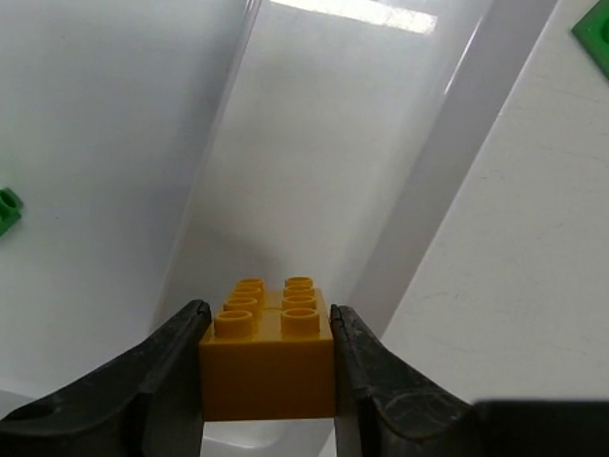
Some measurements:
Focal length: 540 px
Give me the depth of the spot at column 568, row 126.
8.7in
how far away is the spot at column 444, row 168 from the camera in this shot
8.0in
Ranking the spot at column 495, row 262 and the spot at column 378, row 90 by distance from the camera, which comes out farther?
The spot at column 495, row 262
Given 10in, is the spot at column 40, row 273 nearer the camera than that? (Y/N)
Y
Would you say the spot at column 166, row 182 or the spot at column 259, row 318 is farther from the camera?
The spot at column 166, row 182
